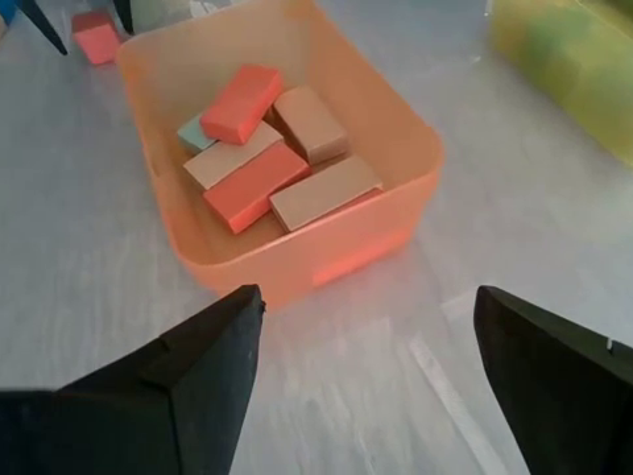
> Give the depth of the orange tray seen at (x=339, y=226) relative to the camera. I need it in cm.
18.4 cm
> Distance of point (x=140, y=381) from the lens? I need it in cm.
6.1 cm
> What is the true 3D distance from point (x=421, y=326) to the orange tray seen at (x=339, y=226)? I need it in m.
0.074 m
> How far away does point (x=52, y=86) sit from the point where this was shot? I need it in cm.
36.6 cm
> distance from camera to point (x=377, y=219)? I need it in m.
0.194 m
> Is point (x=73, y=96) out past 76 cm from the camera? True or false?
false
